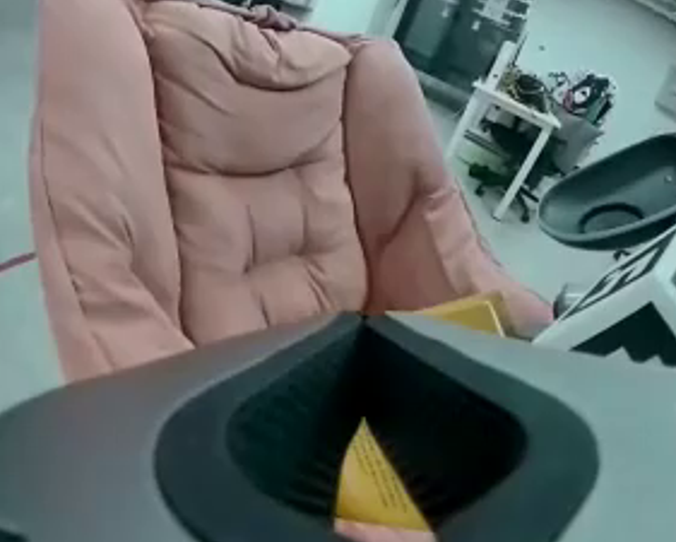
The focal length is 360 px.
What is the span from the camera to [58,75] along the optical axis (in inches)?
8.93

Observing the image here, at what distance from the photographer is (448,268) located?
60.3 cm

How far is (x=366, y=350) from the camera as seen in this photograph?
0.113m

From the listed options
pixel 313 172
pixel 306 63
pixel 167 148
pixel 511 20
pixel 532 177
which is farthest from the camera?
pixel 511 20

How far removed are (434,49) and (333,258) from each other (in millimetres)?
4874

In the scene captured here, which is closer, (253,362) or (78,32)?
(253,362)

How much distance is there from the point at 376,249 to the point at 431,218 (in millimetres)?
117

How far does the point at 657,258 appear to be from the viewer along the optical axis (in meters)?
0.111

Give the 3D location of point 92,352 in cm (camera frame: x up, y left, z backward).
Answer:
(-6.6, 16.6, -23.8)

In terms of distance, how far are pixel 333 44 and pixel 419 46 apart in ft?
15.619

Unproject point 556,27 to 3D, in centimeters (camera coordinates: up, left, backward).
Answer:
(301.7, -297.5, -356.3)

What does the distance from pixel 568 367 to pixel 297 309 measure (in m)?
0.519

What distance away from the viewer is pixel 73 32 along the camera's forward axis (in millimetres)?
229

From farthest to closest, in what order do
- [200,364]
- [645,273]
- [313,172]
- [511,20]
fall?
[511,20], [313,172], [645,273], [200,364]

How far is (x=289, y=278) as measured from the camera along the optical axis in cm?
58.4

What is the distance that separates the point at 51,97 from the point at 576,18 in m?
5.553

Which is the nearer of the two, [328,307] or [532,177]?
[328,307]

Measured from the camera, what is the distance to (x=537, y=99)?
189.1cm

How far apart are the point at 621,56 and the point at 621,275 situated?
18.467ft

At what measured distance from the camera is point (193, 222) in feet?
1.412

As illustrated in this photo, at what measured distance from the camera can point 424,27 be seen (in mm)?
4131

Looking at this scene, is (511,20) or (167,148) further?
(511,20)

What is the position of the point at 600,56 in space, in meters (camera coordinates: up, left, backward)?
(2.594, -3.573, -3.559)
